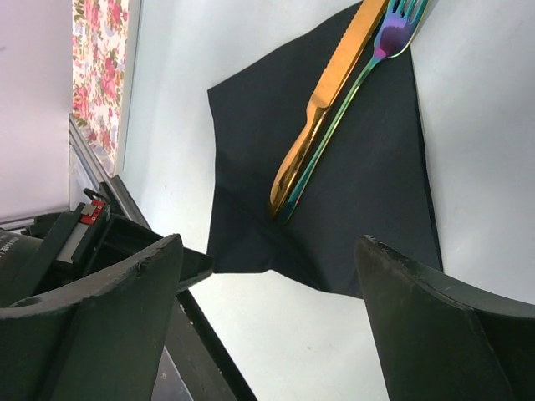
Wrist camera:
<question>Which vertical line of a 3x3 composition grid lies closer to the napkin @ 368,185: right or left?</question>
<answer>right</answer>
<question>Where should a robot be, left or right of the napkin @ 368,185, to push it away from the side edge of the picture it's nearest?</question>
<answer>right</answer>
